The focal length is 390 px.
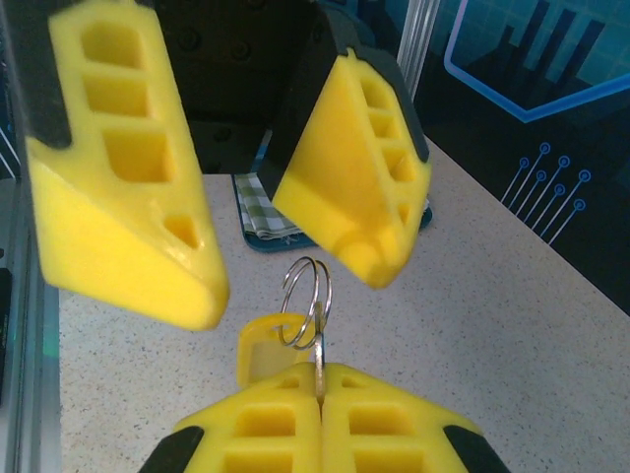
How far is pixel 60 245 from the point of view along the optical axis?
0.066m

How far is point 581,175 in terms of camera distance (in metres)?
0.548

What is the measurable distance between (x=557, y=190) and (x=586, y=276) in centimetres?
13.6

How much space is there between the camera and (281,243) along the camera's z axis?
570 mm

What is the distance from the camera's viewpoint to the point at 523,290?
55.1 centimetres

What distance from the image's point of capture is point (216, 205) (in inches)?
24.56

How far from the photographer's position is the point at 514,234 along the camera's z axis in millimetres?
631

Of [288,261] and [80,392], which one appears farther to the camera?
[288,261]

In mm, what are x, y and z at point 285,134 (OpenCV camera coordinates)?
(-11, -37, 133)

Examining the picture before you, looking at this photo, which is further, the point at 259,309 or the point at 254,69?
the point at 259,309

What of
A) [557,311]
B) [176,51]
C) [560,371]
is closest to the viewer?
[176,51]

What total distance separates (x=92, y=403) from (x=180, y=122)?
17.08 inches

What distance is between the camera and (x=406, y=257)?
0.318 ft

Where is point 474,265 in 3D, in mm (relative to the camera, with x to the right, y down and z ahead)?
(238, 38, 576)

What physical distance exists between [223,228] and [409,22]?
53.0 cm

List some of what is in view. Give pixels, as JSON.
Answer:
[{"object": "keyring", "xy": [306, 299]}, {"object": "small yellow tag", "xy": [258, 348]}, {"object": "thin grey metal key", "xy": [318, 357]}]

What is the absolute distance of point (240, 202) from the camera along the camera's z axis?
2.009 ft

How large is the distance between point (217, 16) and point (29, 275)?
552mm
